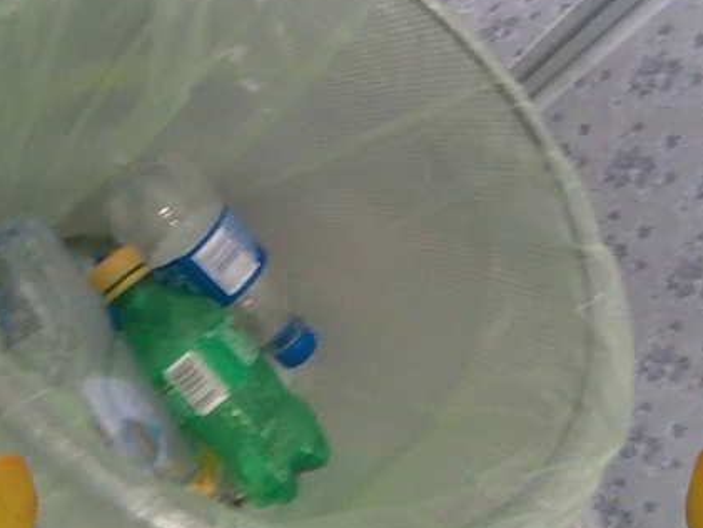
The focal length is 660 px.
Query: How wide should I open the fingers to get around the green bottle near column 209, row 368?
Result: About 54 mm, judging by the image.
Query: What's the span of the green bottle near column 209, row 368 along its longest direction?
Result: It's 157 mm long.
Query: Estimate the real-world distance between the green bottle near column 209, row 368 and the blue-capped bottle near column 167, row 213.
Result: They're about 91 mm apart.
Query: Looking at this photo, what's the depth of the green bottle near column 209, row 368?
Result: That's 338 mm.
